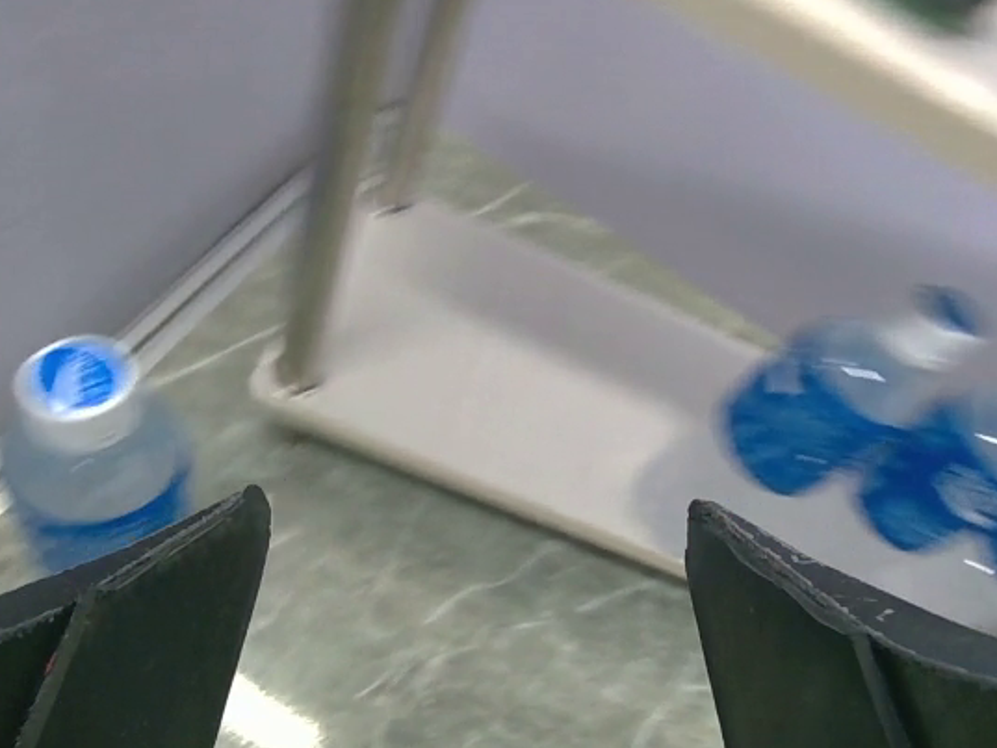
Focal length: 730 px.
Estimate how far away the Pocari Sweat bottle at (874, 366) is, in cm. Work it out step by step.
Actual size ≈ 11.6 cm
Endpoints: (739, 459), (970, 301)
Apparent size = √((970 − 739)² + (459 − 301)²) = 280 px
Depth = focal length × actual size ÷ apparent size = 730 × 11.6 ÷ 280 = 30.2 cm
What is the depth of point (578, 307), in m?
0.507
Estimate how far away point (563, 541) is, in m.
0.488
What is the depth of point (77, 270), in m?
0.411
